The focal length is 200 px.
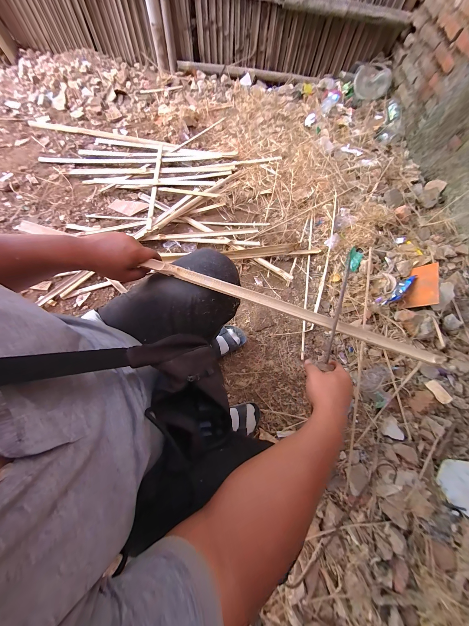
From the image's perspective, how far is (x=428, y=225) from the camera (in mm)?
1022

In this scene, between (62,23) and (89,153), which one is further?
(62,23)

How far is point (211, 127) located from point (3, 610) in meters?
1.714

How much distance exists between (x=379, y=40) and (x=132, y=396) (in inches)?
93.05

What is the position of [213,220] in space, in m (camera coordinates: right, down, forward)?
(-0.105, -0.465, 1.019)

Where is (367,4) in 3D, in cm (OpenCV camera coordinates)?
(76.3, -176.9, 115.8)

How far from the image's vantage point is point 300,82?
1395mm

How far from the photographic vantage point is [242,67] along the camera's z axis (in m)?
1.350

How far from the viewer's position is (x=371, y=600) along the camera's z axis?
1.843ft

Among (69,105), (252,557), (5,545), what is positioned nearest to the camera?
(5,545)

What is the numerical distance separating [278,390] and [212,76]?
1.954m

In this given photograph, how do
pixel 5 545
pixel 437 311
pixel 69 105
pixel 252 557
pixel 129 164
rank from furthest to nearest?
1. pixel 69 105
2. pixel 129 164
3. pixel 437 311
4. pixel 252 557
5. pixel 5 545

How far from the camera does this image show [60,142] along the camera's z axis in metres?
1.143

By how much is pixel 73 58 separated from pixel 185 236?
5.096 ft

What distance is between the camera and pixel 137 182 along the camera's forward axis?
41.00 inches

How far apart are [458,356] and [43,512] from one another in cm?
125.7

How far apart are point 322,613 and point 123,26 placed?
2782 millimetres

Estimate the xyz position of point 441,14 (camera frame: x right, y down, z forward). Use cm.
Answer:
(109.6, -158.5, 107.1)

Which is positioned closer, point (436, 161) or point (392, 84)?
point (436, 161)

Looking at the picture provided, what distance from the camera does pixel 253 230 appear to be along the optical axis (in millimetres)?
976

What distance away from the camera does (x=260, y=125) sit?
4.074 ft

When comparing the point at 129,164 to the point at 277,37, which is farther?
the point at 277,37

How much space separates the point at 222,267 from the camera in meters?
0.427
